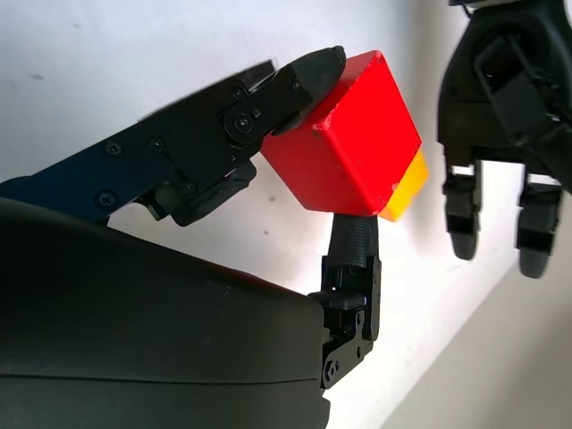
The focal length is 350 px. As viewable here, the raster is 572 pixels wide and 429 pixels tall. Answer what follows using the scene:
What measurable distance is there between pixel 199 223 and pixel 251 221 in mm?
40

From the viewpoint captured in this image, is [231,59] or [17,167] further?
[231,59]

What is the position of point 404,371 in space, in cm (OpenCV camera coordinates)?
(18.5, 26.0, 58.1)

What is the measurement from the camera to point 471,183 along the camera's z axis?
297 mm

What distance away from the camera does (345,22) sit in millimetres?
237

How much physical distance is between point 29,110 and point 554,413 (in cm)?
113.2

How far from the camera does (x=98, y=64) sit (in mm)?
156

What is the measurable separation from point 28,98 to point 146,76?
0.164 feet

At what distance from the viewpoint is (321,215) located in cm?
29.6

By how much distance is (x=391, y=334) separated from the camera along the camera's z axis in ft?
1.612

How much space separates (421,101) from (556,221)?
0.151 metres

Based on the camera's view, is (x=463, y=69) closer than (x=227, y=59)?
No

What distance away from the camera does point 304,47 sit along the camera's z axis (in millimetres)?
223

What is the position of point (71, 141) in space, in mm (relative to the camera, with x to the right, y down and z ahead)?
(-101, -34, 159)

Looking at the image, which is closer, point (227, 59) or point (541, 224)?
point (227, 59)

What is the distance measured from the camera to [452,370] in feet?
2.508

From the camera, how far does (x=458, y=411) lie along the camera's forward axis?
855mm
